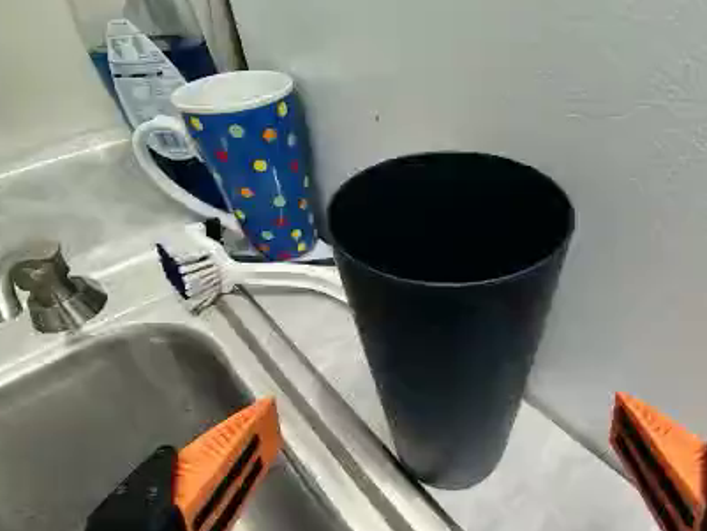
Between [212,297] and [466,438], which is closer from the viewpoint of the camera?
[466,438]

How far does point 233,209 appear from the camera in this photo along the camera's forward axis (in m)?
0.40

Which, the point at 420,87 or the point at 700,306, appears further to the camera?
the point at 420,87

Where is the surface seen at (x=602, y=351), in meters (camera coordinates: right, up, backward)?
(0.128, -0.044, -0.194)

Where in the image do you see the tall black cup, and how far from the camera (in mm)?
[452,337], 139 mm

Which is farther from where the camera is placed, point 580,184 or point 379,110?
point 379,110

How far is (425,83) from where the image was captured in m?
0.24

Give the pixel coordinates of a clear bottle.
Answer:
(148,44)

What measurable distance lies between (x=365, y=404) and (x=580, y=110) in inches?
8.47

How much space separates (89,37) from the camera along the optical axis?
1.290 feet

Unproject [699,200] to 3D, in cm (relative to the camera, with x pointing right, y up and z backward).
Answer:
(12.2, 2.4, -13.0)

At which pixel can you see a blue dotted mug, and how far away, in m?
(256, 161), 0.356 m

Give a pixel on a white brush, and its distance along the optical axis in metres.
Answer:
(270,272), 0.365 metres

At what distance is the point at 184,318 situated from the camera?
379mm

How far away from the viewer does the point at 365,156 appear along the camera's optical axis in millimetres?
326

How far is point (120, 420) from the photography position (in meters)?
0.40

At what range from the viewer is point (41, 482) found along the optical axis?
387 millimetres

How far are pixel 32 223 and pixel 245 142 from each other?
23.3 centimetres

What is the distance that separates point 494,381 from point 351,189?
0.315 feet

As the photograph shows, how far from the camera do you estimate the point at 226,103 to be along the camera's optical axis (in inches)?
14.10

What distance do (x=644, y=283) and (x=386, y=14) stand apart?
194mm
